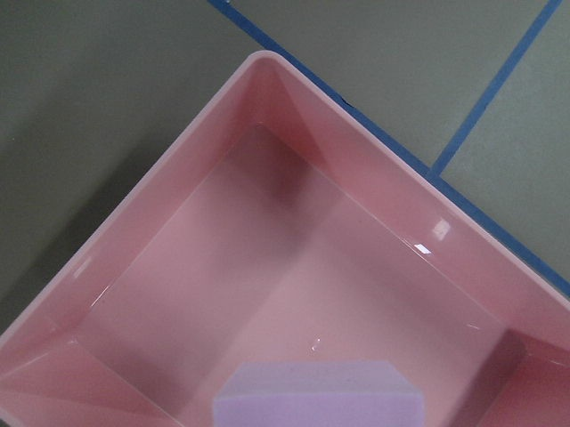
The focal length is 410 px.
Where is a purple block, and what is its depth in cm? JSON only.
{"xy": [265, 393], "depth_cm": 13.5}
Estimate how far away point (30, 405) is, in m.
0.229
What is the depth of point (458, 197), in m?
0.356
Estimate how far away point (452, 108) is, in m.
0.360
